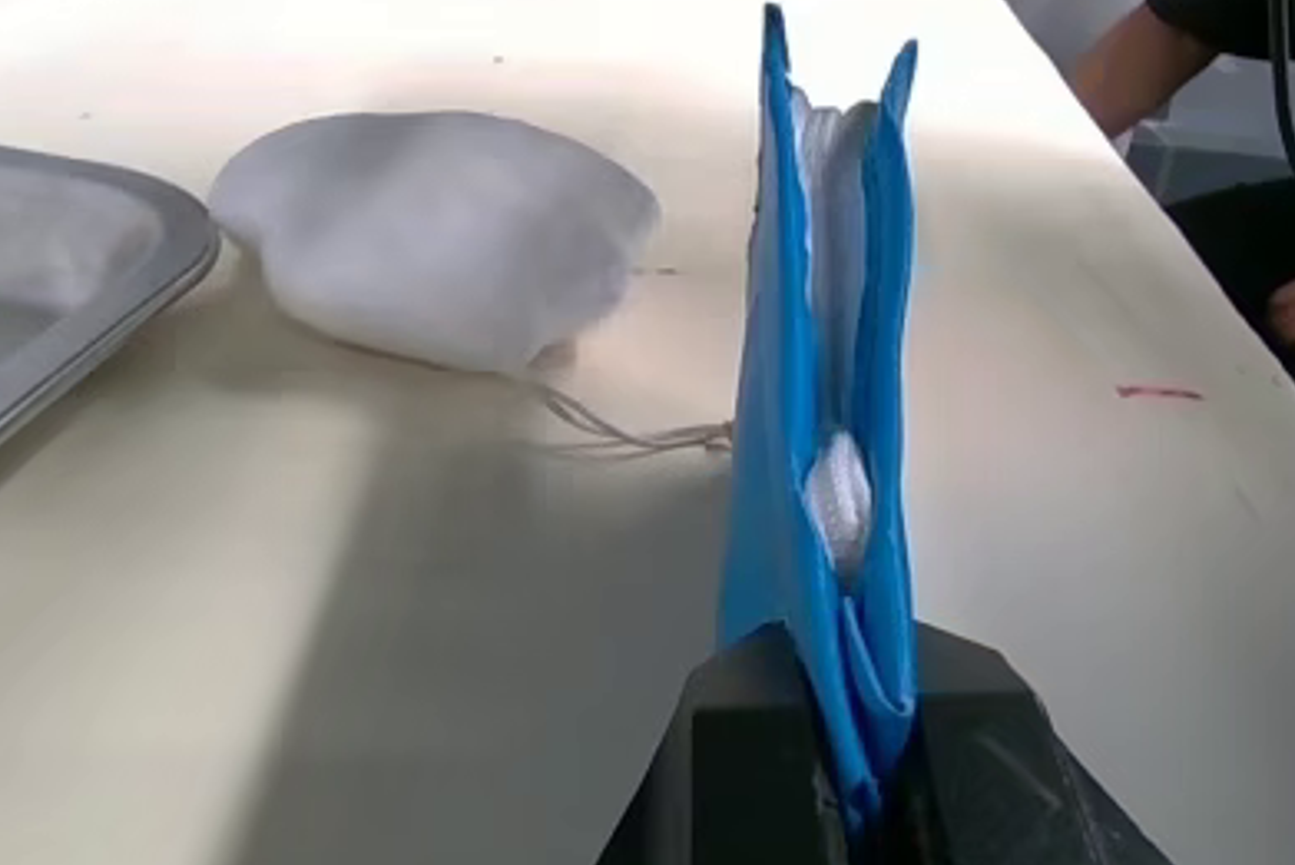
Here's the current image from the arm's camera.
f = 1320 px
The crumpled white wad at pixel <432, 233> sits 26.8 cm from the camera.
